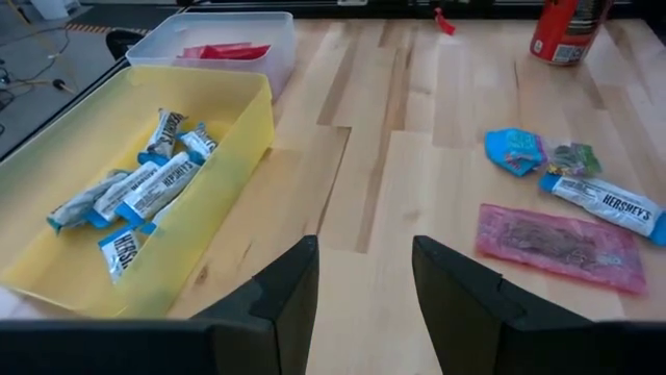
- camera-to-yellow bin at (245,124) distance: 30 cm
- alignment offset from the tool axis to the yellow bin at (245,124): left 9 cm and up 1 cm
